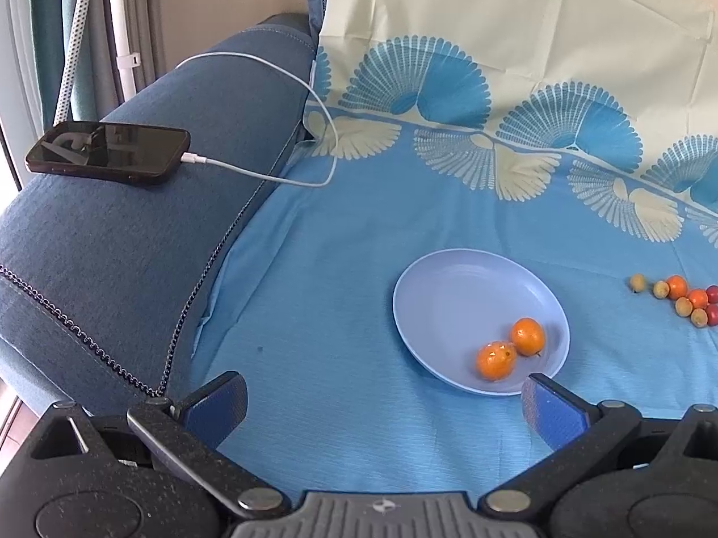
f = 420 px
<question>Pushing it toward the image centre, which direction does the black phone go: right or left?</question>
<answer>Right.</answer>
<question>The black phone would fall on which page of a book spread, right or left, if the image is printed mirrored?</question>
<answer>Right.</answer>
